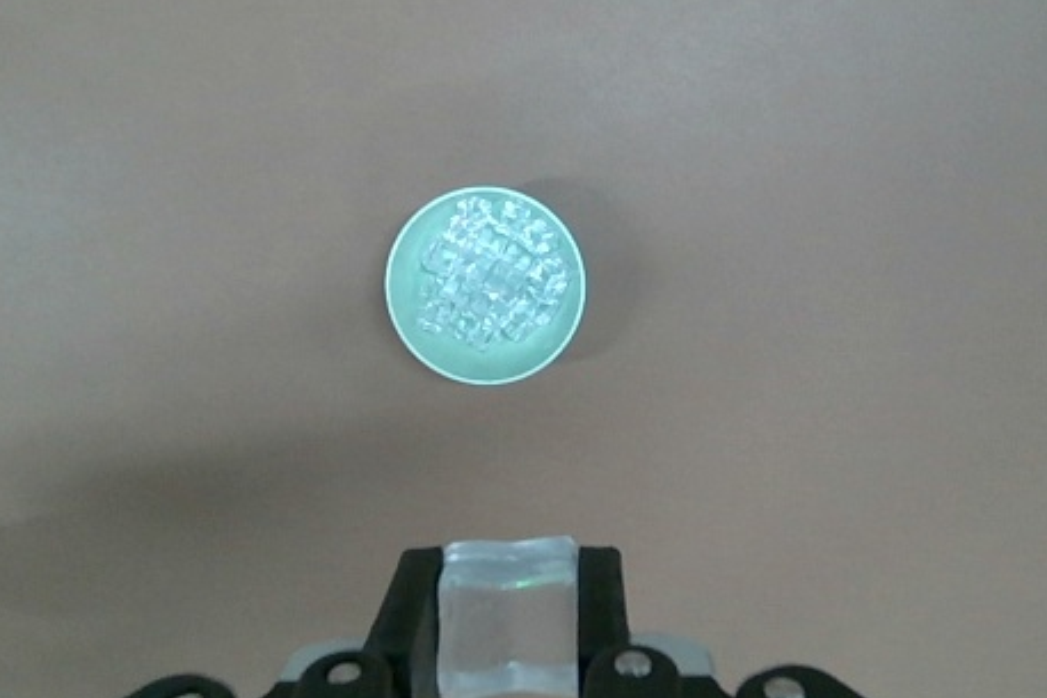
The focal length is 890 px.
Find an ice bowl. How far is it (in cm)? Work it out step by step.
Pixel: (492, 287)
Opposite edges: (385, 287), (586, 287)
Apparent size = 586 - 385 = 201 px
True size ≈ 13.7 cm
Distance = focal length * true size / apparent size = 890 * 13.7 / 201 = 60.7 cm
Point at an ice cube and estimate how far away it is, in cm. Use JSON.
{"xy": [506, 619], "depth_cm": 15.1}
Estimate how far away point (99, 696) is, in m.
0.696
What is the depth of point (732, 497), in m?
0.666
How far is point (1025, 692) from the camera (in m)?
0.684
